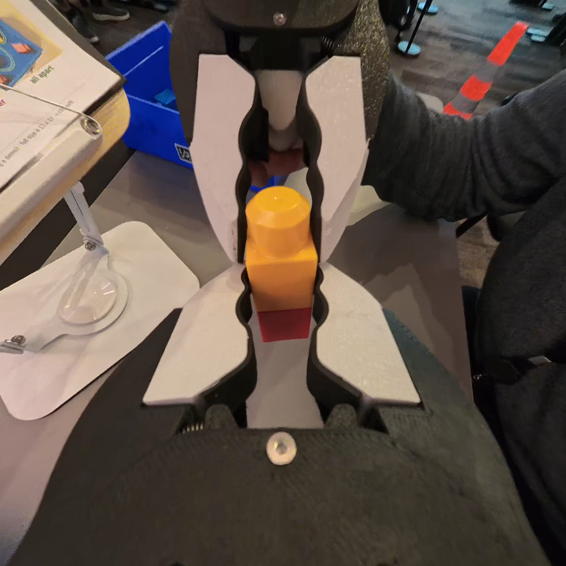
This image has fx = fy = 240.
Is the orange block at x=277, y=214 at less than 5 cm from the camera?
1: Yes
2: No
2: No
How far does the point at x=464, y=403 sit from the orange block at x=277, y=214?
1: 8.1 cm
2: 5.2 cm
1: 8.1 cm
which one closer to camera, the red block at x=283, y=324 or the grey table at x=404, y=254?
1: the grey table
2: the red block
2: the red block
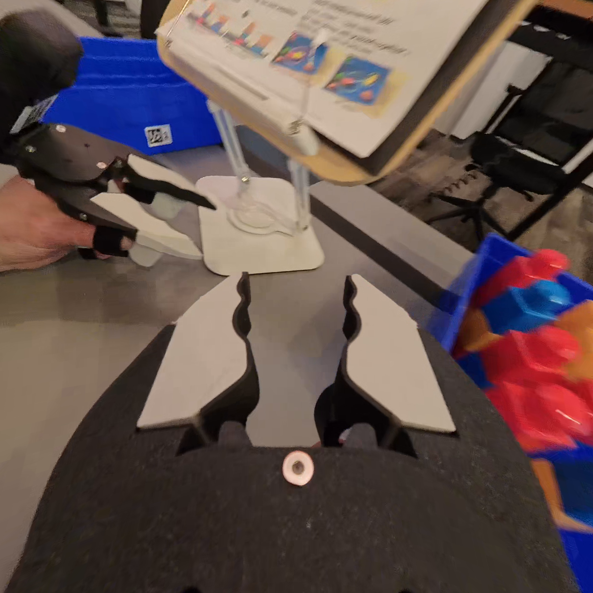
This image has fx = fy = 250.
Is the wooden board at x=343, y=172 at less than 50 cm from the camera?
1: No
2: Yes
2: Yes
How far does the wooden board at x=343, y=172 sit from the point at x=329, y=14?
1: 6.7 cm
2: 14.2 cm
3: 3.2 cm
2: 14.2 cm
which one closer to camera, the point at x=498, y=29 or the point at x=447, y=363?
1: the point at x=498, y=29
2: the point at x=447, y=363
2: the point at x=447, y=363
